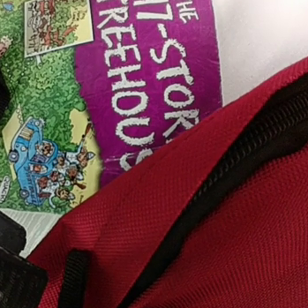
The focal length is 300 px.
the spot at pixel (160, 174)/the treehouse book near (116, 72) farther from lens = treehouse book near (116, 72)
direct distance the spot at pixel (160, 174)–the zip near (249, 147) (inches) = 1.3
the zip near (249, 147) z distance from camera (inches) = 3.9
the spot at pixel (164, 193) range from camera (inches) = 3.4
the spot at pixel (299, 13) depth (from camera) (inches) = 6.3
